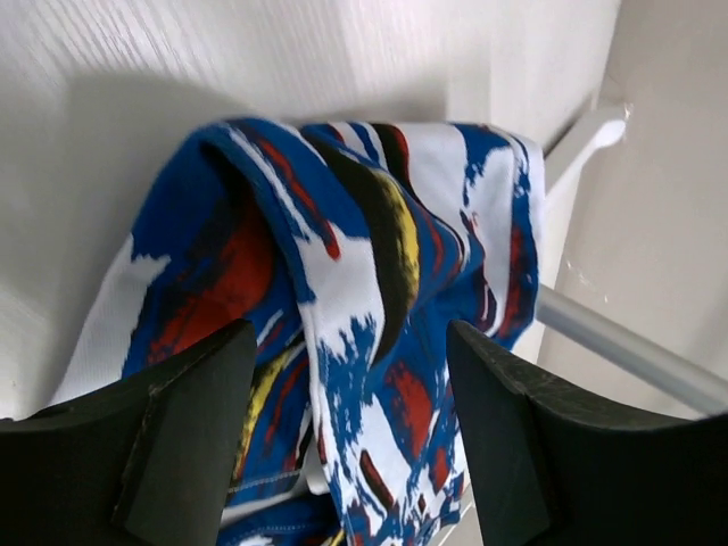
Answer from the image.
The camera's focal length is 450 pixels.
For this image, determine the depth of the spot at pixel (x=526, y=341). Spell it out.
Sixty-five centimetres.
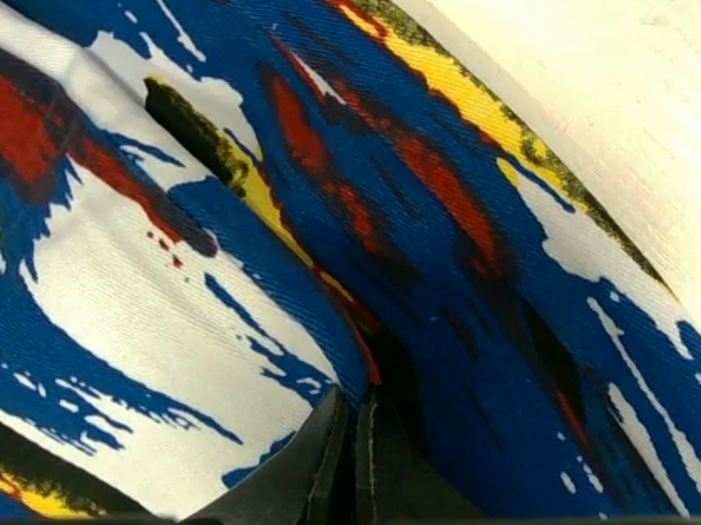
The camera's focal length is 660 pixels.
For this image, determine the depth of the spot at pixel (x=97, y=231). Spell it out.
Eighteen centimetres.
